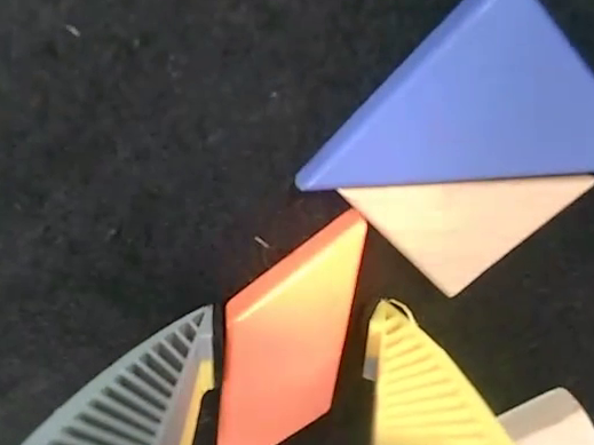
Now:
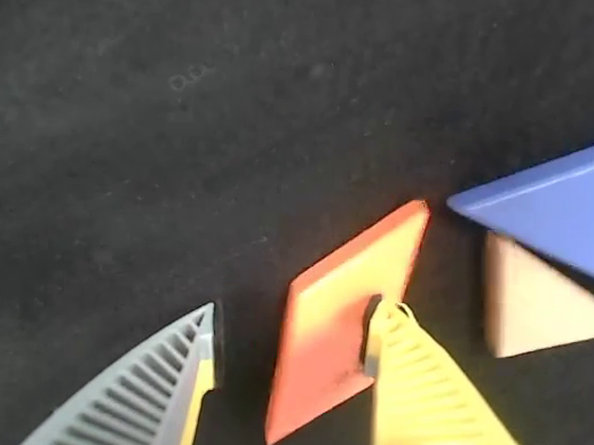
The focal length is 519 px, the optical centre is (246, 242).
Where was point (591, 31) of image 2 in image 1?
out of view
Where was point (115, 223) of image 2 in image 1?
out of view
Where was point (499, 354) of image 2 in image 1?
[451, 292]
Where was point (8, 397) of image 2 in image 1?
out of view
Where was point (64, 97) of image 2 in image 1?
out of view
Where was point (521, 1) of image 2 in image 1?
out of view
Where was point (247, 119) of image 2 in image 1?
[34, 104]
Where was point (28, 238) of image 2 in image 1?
out of view
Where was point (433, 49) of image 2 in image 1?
out of view
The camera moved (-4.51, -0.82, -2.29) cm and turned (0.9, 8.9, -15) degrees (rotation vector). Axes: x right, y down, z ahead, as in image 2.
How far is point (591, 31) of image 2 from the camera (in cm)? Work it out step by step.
In image 1: out of view, so can't triangulate
Depth by eye ≈ 10.7 cm
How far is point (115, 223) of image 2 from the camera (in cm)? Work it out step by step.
In image 1: out of view, so can't triangulate
Depth by eye ≈ 12.0 cm
